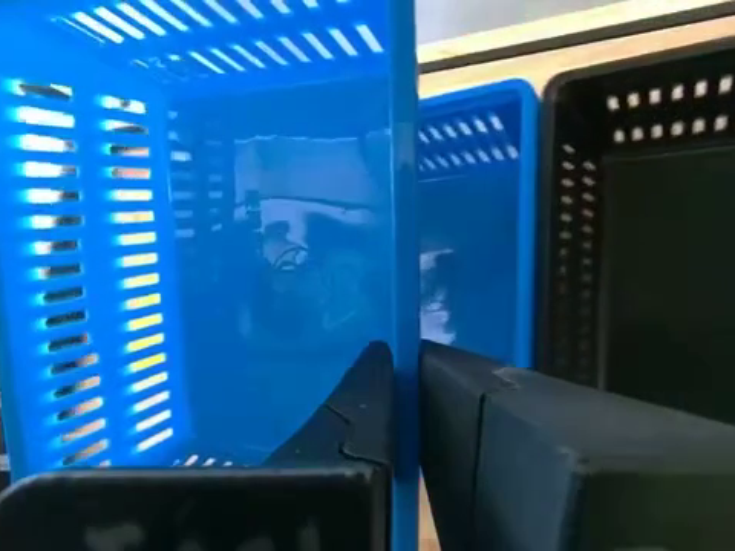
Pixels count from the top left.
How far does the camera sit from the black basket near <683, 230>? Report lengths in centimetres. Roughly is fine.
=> 21 centimetres or so.
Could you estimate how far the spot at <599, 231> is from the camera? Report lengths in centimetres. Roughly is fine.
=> 22 centimetres, roughly.
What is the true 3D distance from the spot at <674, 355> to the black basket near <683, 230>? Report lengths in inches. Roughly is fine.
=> It's about 2 inches.
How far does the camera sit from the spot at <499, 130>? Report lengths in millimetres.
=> Its depth is about 222 millimetres.
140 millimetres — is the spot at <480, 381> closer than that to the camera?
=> Yep
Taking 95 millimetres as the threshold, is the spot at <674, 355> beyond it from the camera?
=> Yep
